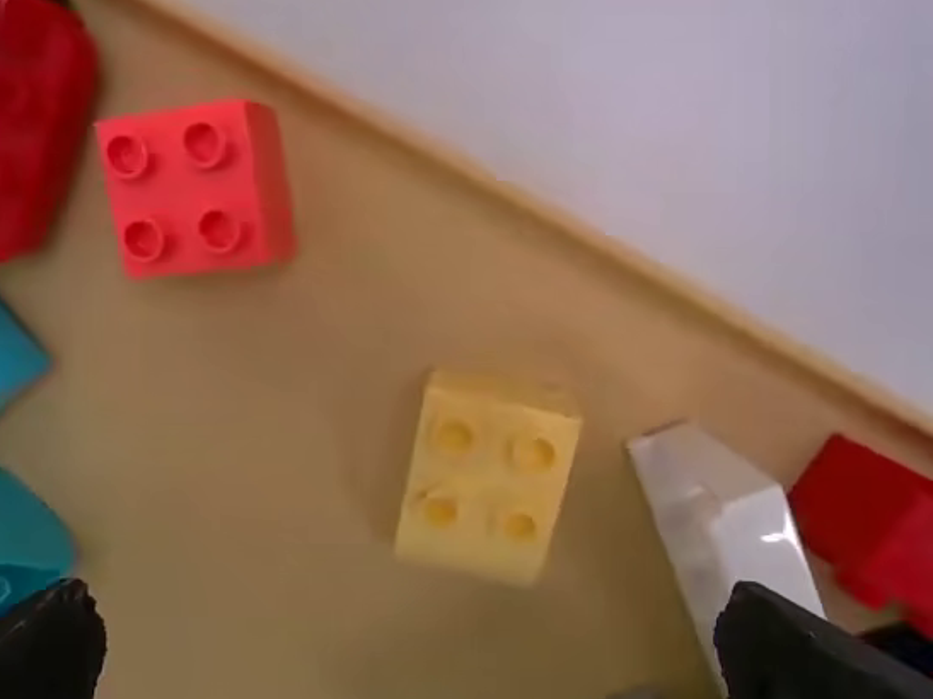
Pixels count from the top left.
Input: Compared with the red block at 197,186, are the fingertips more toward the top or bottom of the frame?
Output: The fingertips are nearer the bottom of the frame than the red block at 197,186.
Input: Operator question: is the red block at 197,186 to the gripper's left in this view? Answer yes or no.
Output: yes
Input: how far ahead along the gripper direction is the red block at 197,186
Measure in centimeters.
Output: The red block at 197,186: 7 cm.
